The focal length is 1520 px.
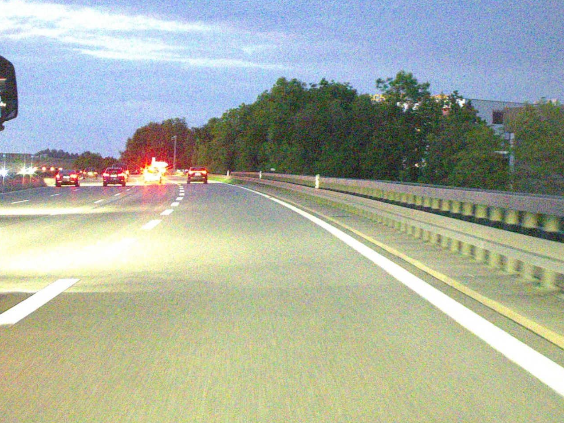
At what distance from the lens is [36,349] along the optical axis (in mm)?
12434

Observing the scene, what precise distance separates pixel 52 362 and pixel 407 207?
69.9 feet

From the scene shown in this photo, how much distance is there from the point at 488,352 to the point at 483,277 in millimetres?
6564

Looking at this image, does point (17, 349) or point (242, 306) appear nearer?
point (17, 349)

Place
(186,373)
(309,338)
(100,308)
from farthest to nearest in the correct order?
(100,308) → (309,338) → (186,373)

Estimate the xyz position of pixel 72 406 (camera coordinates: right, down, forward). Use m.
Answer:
(-1.30, 1.20, 9.45)

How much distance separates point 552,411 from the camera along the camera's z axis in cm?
926

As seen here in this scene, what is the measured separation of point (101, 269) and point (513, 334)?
372 inches

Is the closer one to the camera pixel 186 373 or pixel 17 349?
pixel 186 373

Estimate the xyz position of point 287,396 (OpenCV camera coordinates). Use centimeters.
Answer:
(3, 118, 984)

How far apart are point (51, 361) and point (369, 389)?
280cm

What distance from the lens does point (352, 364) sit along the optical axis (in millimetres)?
11435

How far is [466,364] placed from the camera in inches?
449

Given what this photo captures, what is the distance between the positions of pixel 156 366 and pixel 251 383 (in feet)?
3.84

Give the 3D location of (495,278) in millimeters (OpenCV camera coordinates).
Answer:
(2622, 821, 18718)

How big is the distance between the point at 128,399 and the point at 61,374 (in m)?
1.33

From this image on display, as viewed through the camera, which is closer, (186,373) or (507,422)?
(507,422)

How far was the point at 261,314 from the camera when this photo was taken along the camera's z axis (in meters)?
15.2

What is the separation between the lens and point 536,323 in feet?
46.8

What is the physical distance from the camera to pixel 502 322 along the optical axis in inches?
563

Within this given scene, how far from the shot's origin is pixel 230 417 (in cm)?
897

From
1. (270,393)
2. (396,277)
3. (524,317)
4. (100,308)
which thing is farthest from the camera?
(396,277)

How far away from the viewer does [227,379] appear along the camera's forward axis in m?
10.6
